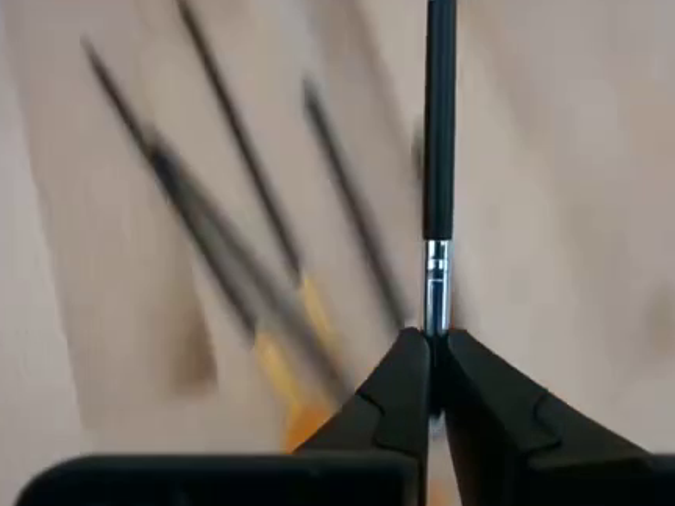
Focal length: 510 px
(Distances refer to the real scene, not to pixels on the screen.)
What is the direct line distance between the point at (502, 324) and the point at (539, 374)? Use a full sentence.
As the crow flies, the point at (502, 324) to the point at (539, 374) is 24 mm.

How far off is the point at (502, 324) from whoever took this picture? Use a full sentence.
From the look of it, the point at (502, 324) is 196 mm from the camera.

Give the depth of the point at (378, 409) relative to the camera. Use a full sentence.
The camera is separated from the point at (378, 409) by 68 mm.

If I'm looking through this camera, how far away is the point at (539, 374)? Use a full sentence.
Seen from the camera, the point at (539, 374) lies at a depth of 191 mm.

